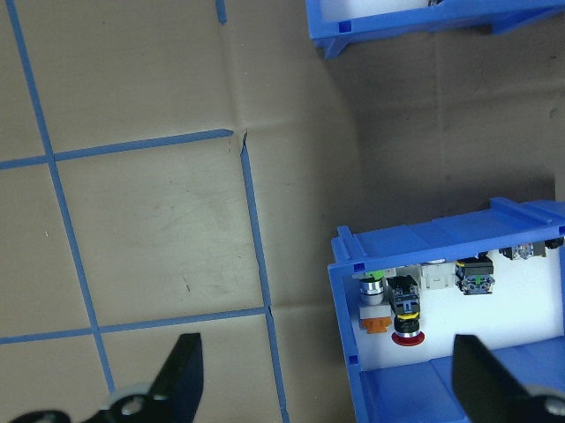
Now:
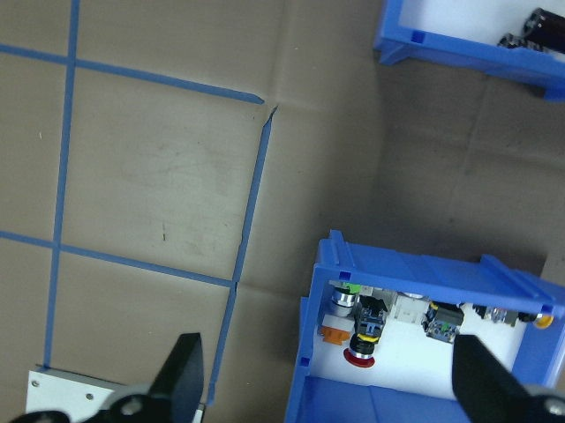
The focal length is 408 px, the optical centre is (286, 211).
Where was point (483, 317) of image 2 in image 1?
[511, 258]
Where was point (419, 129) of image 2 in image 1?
[385, 104]
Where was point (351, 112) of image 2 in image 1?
[316, 112]
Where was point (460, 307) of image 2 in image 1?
[485, 256]
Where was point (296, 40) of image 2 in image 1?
[241, 66]
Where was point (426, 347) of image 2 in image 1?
[469, 304]
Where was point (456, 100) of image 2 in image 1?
[410, 65]
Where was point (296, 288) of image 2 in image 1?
[326, 292]
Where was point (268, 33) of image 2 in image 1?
[215, 70]
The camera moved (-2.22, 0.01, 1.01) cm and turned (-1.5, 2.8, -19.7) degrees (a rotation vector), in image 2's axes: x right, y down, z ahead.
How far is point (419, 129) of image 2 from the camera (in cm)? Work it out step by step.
In image 1: (385, 104)
Lens distortion: small
With the camera's turn undone = (385, 104) rotated by (1.5, -2.8, 19.7) degrees = (397, 130)
Parallax in x = 397 - 419 = -22 px
Pixels from centre = 397 - 286 = 111 px
Depth = (focal length * move right - pixels from centre * move ahead) / parallax = (408 * (-2.22) - 111 * 1.01) / (-22) = (-905.76 - 112.11) / (-22) = -1017.87 / (-22) = 46.3 cm
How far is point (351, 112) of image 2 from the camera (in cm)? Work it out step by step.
In image 1: (316, 112)
Lens distortion: small
With the camera's turn undone = (316, 112) rotated by (1.5, -2.8, 19.7) degrees = (330, 114)
Parallax in x = 330 - 351 = -21 px
Pixels from centre = 330 - 286 = 44 px
Depth = (focal length * move right - pixels from centre * move ahead) / parallax = (408 * (-2.22) - 44 * 1.01) / (-21) = (-905.76 - 44.44) / (-21) = -950.2 / (-21) = 45.2 cm
